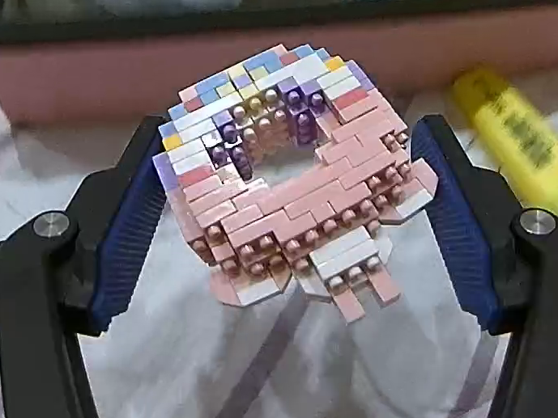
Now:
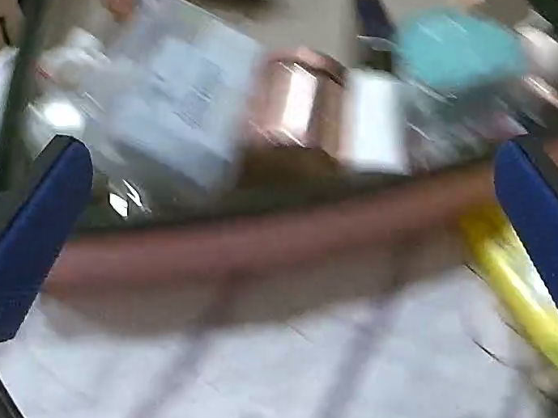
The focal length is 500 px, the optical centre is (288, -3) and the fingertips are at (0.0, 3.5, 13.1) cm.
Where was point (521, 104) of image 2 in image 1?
out of view
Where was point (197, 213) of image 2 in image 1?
[196, 27]
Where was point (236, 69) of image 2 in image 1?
out of view
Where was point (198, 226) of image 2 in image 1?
[197, 37]
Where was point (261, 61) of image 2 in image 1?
out of view
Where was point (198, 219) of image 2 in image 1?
[198, 30]
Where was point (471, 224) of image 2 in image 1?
[465, 92]
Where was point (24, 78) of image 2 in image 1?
out of view
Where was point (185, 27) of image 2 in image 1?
out of view
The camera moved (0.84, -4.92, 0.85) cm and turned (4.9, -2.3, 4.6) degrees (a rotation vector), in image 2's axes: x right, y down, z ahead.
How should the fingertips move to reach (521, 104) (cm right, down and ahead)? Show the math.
In image 1: out of view, so can't triangulate
Depth ~ 19.5 cm
Right of the camera ~ 10.0 cm
Down from the camera ~ 4.6 cm
From the fingertips = (right, down, depth) - fingertips = (10.0, 4.6, 19.5) - (0.0, 3.5, 13.1) = (10.0, 1.1, 6.4) cm
Is that point where the fingertips would close? no
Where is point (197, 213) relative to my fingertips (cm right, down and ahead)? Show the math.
In image 1: (196, 27)
Lens distortion: too large to triangulate
Depth ~ 14.9 cm
Right of the camera ~ -3.0 cm
Down from the camera ~ 7.0 cm
From the fingertips = (right, down, depth) - fingertips = (-3.0, 7.0, 14.9) - (0.0, 3.5, 13.1) = (-3.0, 3.5, 1.8) cm
Is that point where the fingertips would close? no
